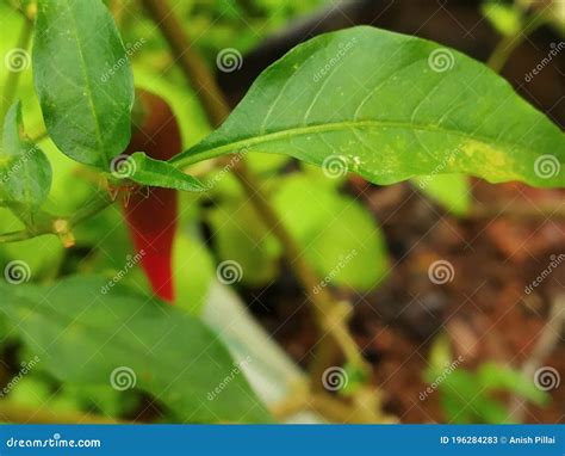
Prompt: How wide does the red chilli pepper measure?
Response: Roughly 1.3 centimeters

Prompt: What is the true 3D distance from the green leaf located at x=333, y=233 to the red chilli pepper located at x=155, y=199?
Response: Roughly 12.2 centimeters

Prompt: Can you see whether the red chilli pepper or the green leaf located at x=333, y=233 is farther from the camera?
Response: The green leaf

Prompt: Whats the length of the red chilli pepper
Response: Roughly 5.0 centimeters

